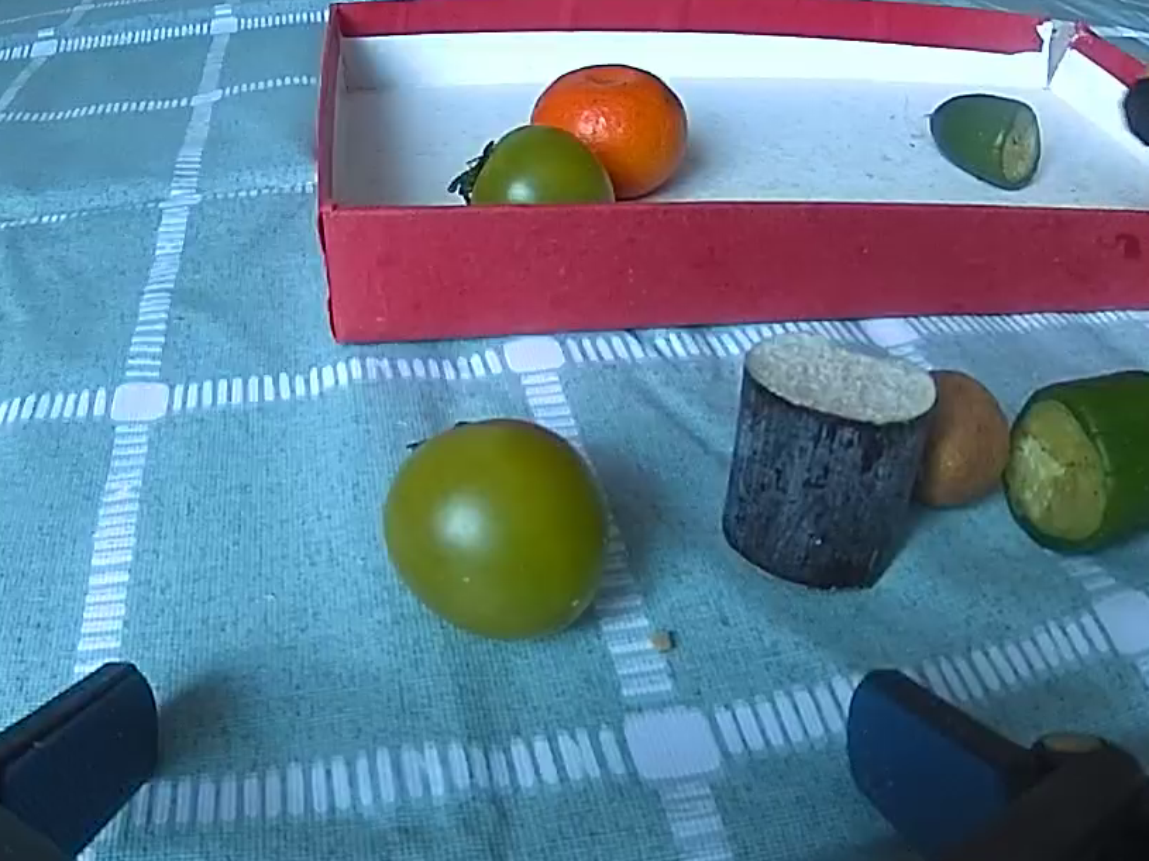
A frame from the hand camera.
**Would a block dropped immediately to the image-left of the green tomato at pixel (491, 509) crowd the space between the green tomato at pixel (491, 509) and the dark cylinder at pixel (819, 503)?**
no

**If I poke the left side of the green tomato at pixel (491, 509), as seen in the image, does it move closer to the dark cylinder at pixel (819, 503)?**
yes

